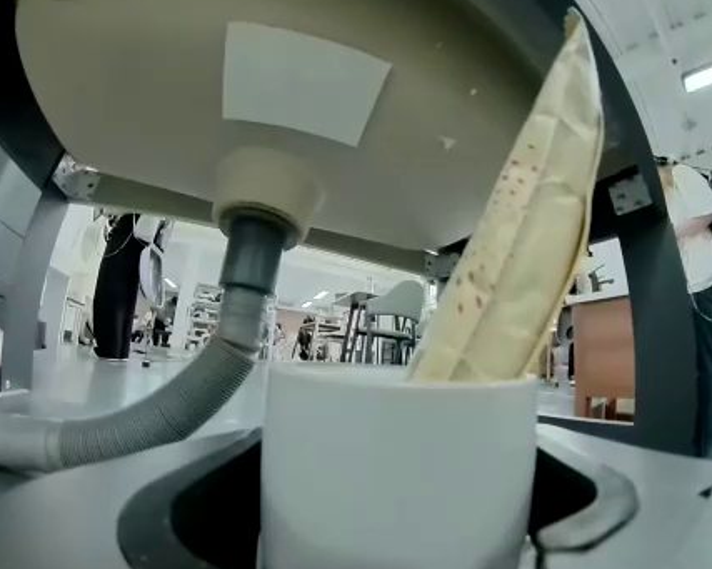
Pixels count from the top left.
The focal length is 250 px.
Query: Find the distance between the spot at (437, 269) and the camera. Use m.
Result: 0.464
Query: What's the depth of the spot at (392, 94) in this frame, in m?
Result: 0.124
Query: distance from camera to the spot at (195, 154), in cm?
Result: 16.2
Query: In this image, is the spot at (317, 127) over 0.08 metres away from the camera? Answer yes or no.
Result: yes
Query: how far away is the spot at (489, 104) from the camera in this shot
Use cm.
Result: 12.9
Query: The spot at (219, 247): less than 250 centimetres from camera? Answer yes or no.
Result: no
